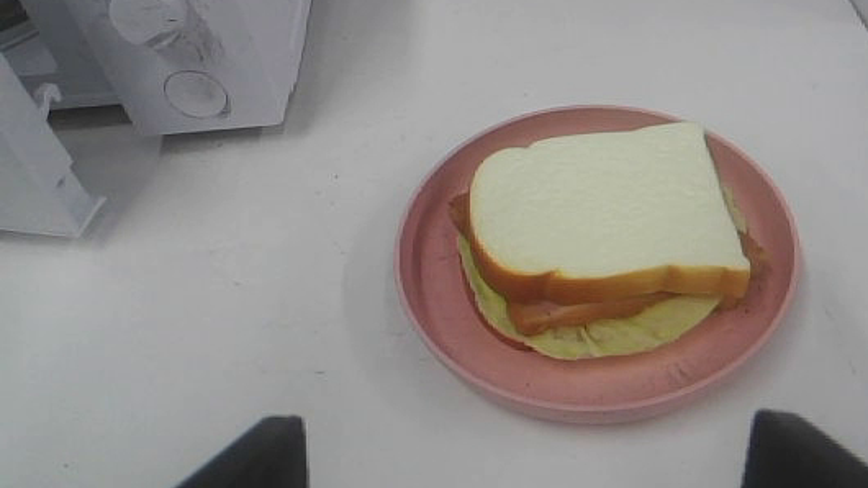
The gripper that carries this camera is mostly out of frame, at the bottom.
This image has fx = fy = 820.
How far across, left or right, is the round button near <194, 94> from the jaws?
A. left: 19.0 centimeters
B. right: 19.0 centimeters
A
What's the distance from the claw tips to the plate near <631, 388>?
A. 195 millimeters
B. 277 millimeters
B
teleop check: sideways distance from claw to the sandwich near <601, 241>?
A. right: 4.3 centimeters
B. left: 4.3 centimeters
A
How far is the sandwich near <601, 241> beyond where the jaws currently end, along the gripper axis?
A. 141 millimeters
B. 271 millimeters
B
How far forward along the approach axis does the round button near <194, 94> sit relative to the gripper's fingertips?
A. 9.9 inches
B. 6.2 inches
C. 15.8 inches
C
